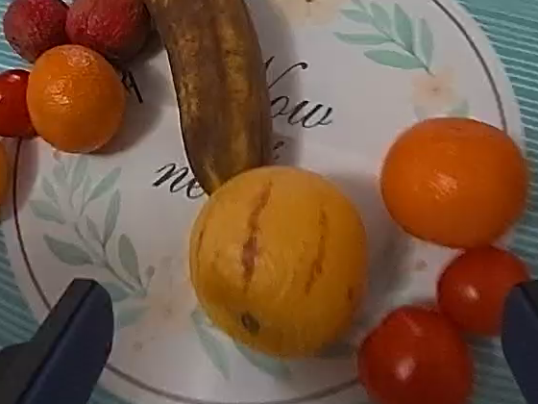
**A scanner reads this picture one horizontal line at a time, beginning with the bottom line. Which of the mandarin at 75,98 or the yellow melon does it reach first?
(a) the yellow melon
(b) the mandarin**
a

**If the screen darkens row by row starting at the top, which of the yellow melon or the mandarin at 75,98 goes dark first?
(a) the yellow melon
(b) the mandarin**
b

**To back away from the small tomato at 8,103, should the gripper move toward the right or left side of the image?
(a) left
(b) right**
b

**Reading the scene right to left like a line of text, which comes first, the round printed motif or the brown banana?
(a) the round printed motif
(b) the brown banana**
a

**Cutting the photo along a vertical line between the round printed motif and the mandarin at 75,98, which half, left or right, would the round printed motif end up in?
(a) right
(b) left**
a

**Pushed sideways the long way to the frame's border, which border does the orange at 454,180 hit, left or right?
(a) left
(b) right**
a

